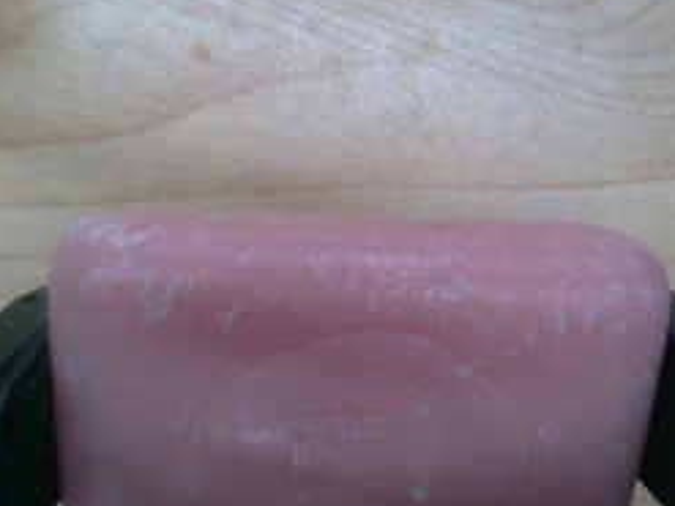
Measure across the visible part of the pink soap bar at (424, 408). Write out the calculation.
True size ≈ 7.1 cm
Opposite edges: (58, 408), (649, 408)
Size in pixels = 649 − 58 = 591 px
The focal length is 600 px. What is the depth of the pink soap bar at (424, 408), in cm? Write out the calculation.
Depth = focal length × true size ÷ size in pixels = 600 × 7.1 ÷ 591 = 7.2 cm
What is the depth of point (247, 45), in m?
0.11
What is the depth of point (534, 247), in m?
0.07
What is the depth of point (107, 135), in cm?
10.9
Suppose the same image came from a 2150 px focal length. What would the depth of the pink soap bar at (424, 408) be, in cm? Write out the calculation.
Depth = focal length × true size ÷ size in pixels = 2150 × 7.1 ÷ 591 = 25.8 cm
